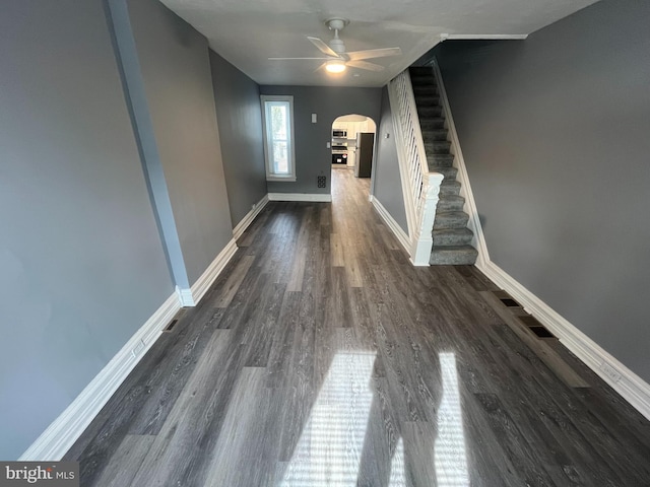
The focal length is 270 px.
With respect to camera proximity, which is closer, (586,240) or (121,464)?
(121,464)

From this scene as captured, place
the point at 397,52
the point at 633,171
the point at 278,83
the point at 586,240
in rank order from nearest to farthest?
1. the point at 633,171
2. the point at 586,240
3. the point at 397,52
4. the point at 278,83

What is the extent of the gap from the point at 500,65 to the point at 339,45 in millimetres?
1806

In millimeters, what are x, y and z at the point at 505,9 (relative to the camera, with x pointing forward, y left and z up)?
(1896, -1255, 1629)

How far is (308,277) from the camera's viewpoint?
9.70ft

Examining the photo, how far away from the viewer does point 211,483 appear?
123 cm

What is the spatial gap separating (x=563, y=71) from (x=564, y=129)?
17.4 inches

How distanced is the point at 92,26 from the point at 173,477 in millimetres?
2324

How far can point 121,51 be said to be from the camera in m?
1.67

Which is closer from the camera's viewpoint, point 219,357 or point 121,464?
point 121,464

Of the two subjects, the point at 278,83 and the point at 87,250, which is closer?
the point at 87,250

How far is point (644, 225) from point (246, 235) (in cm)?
393

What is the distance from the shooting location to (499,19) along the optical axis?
2.08 m

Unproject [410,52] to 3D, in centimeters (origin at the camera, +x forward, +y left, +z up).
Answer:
(287, -90, 202)

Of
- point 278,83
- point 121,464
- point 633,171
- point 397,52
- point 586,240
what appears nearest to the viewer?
point 121,464

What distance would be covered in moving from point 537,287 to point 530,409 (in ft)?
3.91

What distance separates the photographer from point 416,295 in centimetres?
268

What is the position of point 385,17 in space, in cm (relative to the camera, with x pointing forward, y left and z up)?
(202, -45, 167)

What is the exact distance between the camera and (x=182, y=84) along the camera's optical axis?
2.21 metres

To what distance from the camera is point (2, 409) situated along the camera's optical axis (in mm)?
1091

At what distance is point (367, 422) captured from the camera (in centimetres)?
150

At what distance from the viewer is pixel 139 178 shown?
1882mm

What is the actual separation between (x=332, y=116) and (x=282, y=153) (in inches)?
50.4
